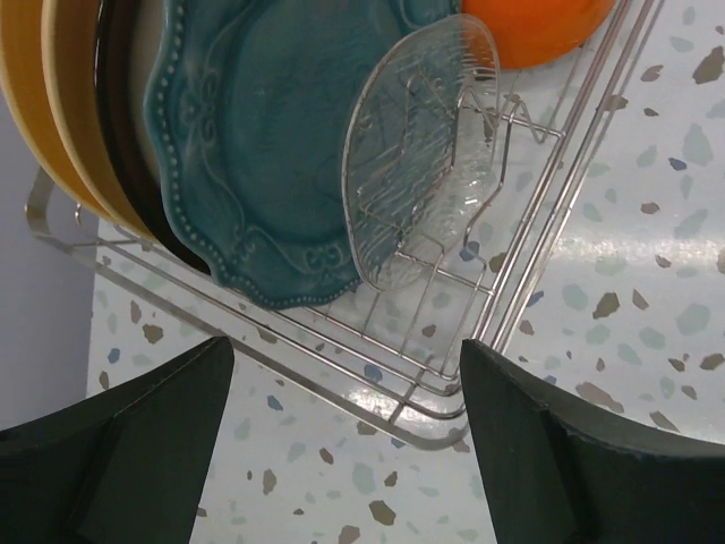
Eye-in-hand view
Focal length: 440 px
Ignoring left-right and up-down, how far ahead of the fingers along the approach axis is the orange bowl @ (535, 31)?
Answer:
193 mm.
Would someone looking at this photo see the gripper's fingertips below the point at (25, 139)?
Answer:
Yes.
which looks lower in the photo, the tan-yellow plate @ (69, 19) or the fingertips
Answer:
The fingertips.
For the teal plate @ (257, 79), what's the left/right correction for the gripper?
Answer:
39 mm left.
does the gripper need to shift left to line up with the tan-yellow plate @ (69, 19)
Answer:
Yes.
